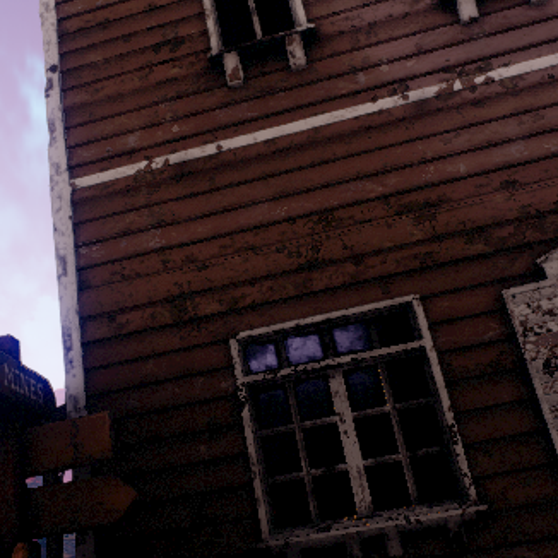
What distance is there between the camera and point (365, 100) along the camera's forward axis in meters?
4.72

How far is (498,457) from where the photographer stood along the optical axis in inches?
141

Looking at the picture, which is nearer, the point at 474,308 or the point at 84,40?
the point at 474,308

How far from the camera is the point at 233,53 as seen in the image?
492 cm

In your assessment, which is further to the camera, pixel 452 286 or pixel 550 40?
pixel 550 40

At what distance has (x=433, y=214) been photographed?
4258 millimetres

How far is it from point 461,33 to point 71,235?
12.0 feet

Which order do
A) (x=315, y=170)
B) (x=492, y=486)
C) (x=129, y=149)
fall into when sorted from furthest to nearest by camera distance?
1. (x=129, y=149)
2. (x=315, y=170)
3. (x=492, y=486)

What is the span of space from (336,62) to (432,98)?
880mm

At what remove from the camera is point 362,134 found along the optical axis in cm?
461

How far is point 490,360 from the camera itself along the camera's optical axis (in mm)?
3815

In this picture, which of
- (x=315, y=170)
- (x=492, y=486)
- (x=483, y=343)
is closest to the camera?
(x=492, y=486)

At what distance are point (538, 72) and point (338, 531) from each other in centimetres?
381

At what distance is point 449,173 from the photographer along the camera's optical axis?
172 inches

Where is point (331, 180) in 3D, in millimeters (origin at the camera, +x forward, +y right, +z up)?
(4474, 401, 761)

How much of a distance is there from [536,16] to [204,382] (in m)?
3.99

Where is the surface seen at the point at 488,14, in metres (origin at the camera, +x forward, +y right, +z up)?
(4.88, 1.72, 2.16)

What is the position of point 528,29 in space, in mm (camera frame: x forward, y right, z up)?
(4774, 2000, 1988)

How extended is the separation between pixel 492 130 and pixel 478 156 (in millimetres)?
247

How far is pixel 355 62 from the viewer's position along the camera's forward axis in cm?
487

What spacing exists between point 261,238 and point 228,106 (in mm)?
1306

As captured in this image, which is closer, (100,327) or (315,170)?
(100,327)

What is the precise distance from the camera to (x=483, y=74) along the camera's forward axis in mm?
4648
